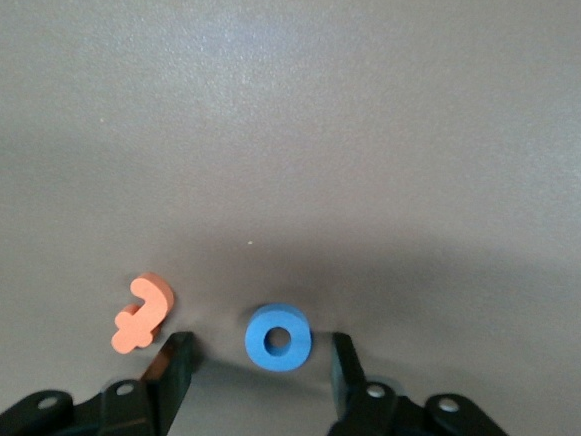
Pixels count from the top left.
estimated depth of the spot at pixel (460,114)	141 mm
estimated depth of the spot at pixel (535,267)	147 mm
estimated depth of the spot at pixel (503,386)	153 mm
